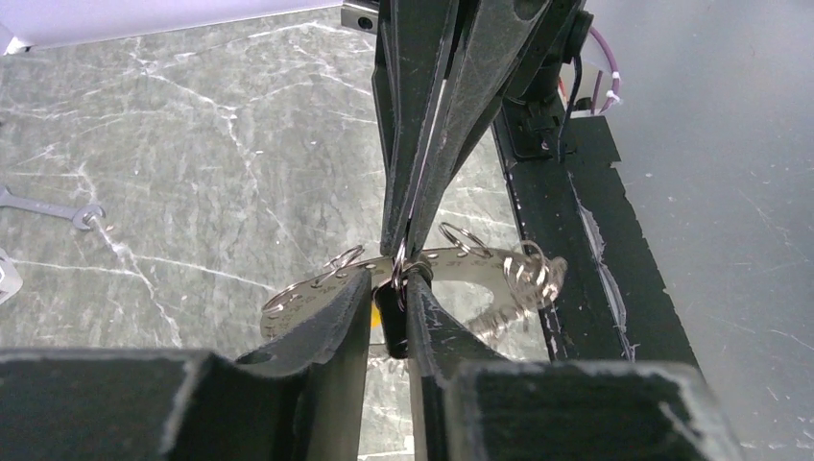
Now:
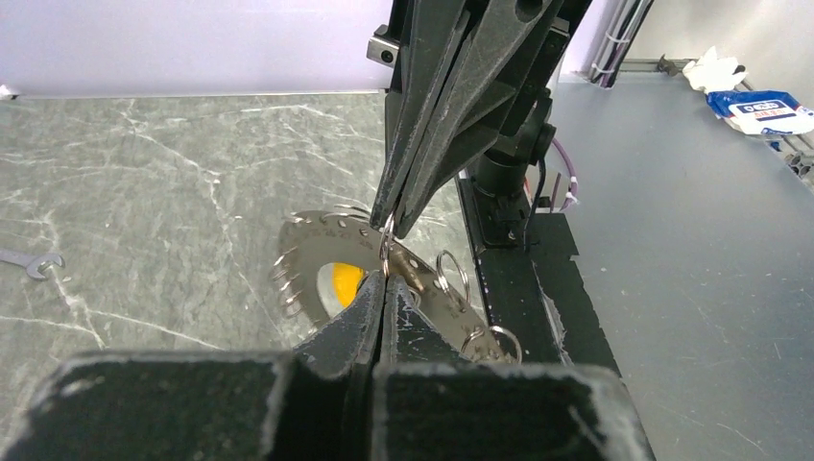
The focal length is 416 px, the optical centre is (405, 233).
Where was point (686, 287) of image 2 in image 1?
[745, 187]
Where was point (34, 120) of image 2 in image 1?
[50, 71]
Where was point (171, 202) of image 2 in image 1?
[192, 143]
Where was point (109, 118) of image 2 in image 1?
[120, 61]
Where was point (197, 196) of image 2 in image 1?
[216, 134]
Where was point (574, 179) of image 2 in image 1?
[616, 74]
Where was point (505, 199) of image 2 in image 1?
[537, 105]
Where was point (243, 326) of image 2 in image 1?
[276, 260]
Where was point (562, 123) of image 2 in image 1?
[601, 8]
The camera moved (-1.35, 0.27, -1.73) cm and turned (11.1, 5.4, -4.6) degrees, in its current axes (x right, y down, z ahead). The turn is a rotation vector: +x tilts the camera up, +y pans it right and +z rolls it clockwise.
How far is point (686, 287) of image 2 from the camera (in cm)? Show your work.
In image 1: (745, 187)
Lens distortion: small
Corrected for the turn = (745, 187) rotated by (-11.1, -5.4, 4.6) degrees = (684, 292)
Shift in y = 292 - 287 = 5 px, too small to triangulate
Depth ~ 47.0 cm
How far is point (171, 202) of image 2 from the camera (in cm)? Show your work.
In image 1: (192, 143)
Lens distortion: small
Corrected for the turn = (192, 143) rotated by (-11.1, -5.4, 4.6) degrees = (152, 204)
Shift in x = 152 - 171 = -19 px
Pixels from centre = 152 - 405 = -253 px
Depth = (focal length * move right - pixels from centre * move ahead) / shift = (416 * (-1.35) - (-253) * (-1.73)) / (-19) = (-561.6 - 437.69) / (-19) = -999.29 / (-19) = 52.6 cm
